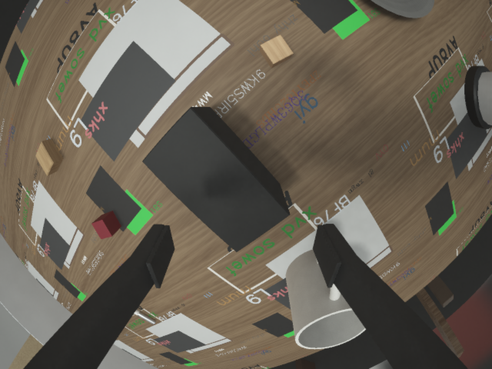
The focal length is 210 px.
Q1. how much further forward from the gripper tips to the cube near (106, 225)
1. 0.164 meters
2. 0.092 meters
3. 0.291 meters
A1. 2

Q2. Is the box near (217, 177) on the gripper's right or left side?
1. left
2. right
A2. 1

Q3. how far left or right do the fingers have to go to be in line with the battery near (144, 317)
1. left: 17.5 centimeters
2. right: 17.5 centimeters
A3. 1

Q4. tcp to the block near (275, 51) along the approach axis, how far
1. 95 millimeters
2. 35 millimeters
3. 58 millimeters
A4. 1

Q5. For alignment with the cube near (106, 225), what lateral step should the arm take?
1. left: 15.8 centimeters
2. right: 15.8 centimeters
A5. 1

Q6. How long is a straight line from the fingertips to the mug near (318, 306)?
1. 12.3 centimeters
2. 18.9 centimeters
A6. 1

